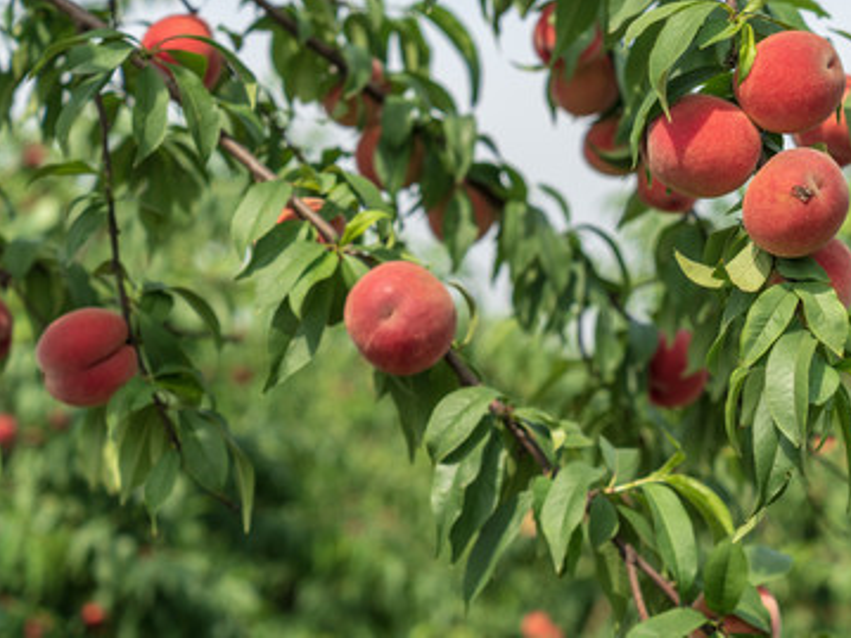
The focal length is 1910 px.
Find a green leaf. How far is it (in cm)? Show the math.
Pixel: (674, 534)
Opposite edges: (657, 485), (690, 587)
Apparent size = √((690 - 657)² + (587 - 485)²) = 107 px
Actual size ≈ 6.5 cm
Depth = focal length × actual size / apparent size = 1910 × 6.5 / 107 = 116.0 cm
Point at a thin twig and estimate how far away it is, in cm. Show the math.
Pixel: (119, 271)
Opposite edges: (96, 100), (176, 447)
Apparent size = √((176 - 96)² + (447 - 100)²) = 356 px
Actual size ≈ 24.6 cm
Depth = focal length × actual size / apparent size = 1910 × 24.6 / 356 = 132.0 cm
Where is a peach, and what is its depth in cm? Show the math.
Pixel: (702, 145)
Opposite edges: (648, 145), (762, 148)
Apparent size = √((762 - 648)² + (148 - 145)²) = 114 px
Actual size ≈ 6.4 cm
Depth = focal length × actual size / apparent size = 1910 × 6.4 / 114 = 107.2 cm
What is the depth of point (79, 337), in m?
1.338
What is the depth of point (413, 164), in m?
1.526
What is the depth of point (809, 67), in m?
1.062
